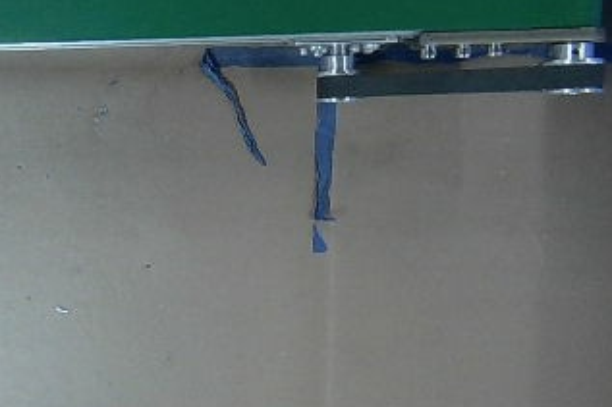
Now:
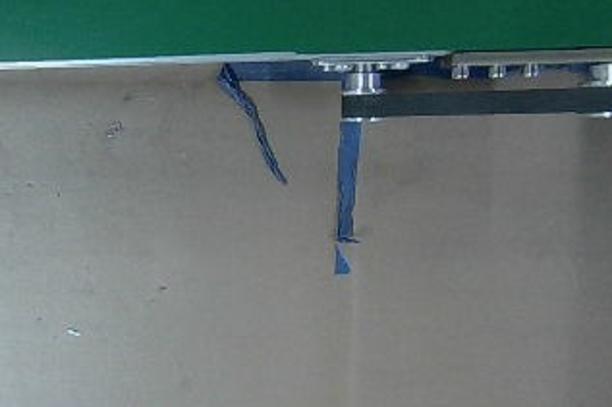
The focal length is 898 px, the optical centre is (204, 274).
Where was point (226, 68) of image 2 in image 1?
[208, 54]
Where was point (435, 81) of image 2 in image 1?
[404, 64]
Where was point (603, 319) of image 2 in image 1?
[569, 294]
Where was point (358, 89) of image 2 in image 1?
[332, 70]
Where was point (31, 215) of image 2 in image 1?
[21, 196]
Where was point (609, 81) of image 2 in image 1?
[567, 60]
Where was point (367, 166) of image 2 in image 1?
[343, 148]
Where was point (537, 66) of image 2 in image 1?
[501, 46]
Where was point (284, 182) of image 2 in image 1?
[264, 163]
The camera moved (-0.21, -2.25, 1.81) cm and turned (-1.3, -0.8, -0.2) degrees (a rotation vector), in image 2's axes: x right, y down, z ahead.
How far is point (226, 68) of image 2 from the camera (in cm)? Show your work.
Match in image 1: (208, 54)
Lens distortion: small
Corrected for the turn = (208, 54) rotated by (1.3, 0.8, 0.2) degrees = (221, 32)
Disparity in y = 32 − 68 = -36 px
Pixels from centre = 32 − 274 = -242 px
Depth = (focal length × move down − pixels from centre × move ahead) ÷ disparity = (898 × (-2.25) − (-242) × 1.81) ÷ (-36) = (-2020.5 − (-438.02)) ÷ (-36) = -1582.48 ÷ (-36) = 44.0 cm
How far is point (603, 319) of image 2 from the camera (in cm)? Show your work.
Match in image 1: (569, 294)
Lens distortion: small
Corrected for the turn = (569, 294) rotated by (1.3, 0.8, 0.2) degrees = (584, 275)
Disparity in y = 275 − 319 = -44 px
Pixels from centre = 275 − 274 = 1 px
Depth = (focal length × move down − pixels from centre × move ahead) ÷ disparity = (898 × (-2.25) − 1 × 1.81) ÷ (-44) = (-2020.5 − 1.81) ÷ (-44) = -2022.31 ÷ (-44) = 46.0 cm
